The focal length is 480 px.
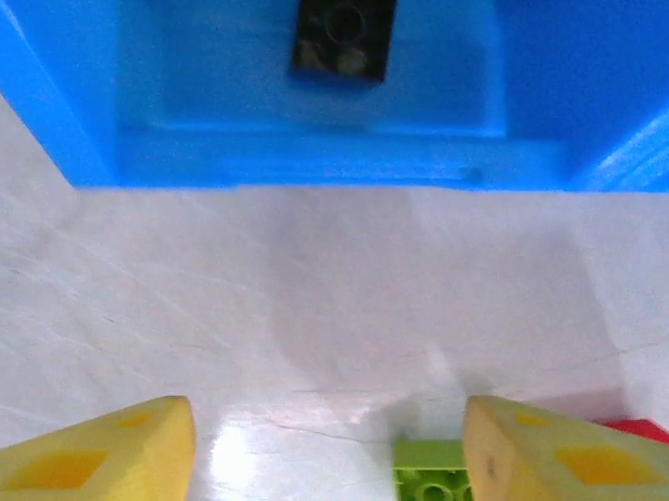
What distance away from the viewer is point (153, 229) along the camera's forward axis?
18.0cm

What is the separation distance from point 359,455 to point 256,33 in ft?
0.591

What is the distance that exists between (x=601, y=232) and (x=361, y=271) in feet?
0.359

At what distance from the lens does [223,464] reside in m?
0.204

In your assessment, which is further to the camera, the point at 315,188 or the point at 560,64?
the point at 315,188

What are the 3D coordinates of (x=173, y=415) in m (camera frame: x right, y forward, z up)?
(-0.028, 0.082, -0.029)

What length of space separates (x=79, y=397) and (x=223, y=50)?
0.481 ft

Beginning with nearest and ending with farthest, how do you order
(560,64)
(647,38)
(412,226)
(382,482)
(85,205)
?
(647,38) < (560,64) < (85,205) < (412,226) < (382,482)

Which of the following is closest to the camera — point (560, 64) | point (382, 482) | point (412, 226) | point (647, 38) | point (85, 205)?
point (647, 38)

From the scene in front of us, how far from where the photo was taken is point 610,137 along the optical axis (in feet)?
0.413

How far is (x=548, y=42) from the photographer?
0.497 feet

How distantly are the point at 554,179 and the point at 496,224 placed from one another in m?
0.062

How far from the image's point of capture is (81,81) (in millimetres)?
100

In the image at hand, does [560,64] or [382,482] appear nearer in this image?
[560,64]

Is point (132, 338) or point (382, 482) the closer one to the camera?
point (132, 338)

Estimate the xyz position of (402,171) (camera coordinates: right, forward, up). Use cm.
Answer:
(1.9, 13.5, 2.2)

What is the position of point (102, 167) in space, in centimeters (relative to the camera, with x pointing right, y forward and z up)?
(-5.7, 11.4, 2.0)

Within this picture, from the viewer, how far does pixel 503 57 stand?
0.593 feet

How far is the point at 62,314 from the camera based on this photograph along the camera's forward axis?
18.1 cm

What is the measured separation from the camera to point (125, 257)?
0.181m

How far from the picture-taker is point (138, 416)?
0.080 meters

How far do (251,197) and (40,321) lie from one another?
94 millimetres
